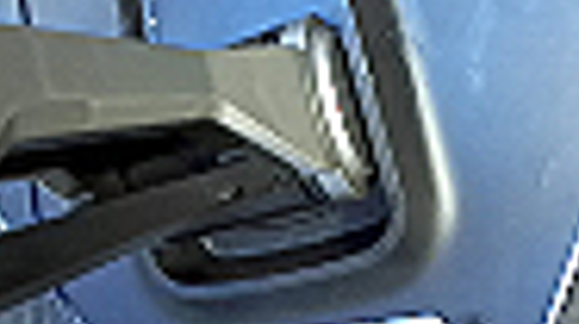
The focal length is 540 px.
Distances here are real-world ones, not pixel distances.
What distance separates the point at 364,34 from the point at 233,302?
9.18 inches

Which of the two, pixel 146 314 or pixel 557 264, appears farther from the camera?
pixel 146 314

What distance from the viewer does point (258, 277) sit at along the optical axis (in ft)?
1.34

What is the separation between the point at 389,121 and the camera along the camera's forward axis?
390 millimetres

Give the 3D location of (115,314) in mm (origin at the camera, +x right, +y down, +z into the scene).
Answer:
(-156, 137, 483)

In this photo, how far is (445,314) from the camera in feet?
1.25

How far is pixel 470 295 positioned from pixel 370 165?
11.6 centimetres

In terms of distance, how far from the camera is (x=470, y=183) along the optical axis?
1.224 ft

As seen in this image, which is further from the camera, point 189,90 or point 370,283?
point 370,283

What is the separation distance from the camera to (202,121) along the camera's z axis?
25.2 centimetres

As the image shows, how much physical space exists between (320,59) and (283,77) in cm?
4.6

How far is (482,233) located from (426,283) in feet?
0.17

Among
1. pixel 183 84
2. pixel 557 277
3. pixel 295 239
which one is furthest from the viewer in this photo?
pixel 295 239

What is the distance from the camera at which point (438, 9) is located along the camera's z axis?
14.99 inches

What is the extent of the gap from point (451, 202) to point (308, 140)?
0.13m

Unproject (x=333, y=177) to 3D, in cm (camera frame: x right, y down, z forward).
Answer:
(2.7, 1.0, 33.8)

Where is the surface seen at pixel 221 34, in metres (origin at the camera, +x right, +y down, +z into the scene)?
(-0.057, -0.107, 0.467)

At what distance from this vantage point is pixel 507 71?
1.193 ft

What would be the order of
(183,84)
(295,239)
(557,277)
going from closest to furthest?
(183,84), (557,277), (295,239)

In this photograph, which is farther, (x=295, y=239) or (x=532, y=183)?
(x=295, y=239)

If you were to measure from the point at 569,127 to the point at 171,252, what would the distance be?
313 millimetres

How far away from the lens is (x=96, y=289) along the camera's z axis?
490mm

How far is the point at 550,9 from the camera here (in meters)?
0.35
